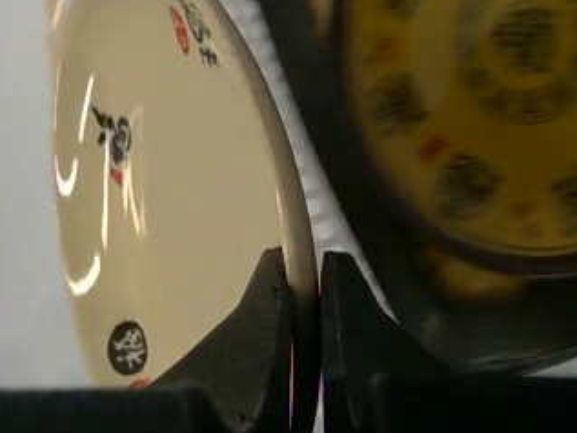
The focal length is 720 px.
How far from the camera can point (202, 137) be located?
0.173 meters

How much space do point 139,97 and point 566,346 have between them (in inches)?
5.87

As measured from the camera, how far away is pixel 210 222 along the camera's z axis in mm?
175

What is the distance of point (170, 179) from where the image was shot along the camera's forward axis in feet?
0.621

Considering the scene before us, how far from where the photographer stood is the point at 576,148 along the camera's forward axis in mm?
209

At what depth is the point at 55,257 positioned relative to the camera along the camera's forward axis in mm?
589

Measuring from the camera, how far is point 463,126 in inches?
9.33

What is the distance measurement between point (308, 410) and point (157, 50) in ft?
0.362

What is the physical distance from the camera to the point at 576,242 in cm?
21.1

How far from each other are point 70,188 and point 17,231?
447mm

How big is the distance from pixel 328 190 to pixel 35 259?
0.411 m

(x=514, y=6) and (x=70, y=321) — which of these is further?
(x=70, y=321)

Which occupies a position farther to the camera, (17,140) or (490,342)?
(17,140)

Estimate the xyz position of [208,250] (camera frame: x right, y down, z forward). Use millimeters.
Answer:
(-20, 8, 178)

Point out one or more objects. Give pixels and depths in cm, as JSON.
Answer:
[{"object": "cream plate", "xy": [159, 210], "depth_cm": 19.6}, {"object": "square dark-rimmed plate", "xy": [550, 28], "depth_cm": 20.9}]

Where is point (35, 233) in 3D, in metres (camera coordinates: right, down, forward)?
(-0.213, 0.014, 0.613)

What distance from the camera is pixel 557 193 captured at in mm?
215

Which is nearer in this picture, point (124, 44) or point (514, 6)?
point (124, 44)
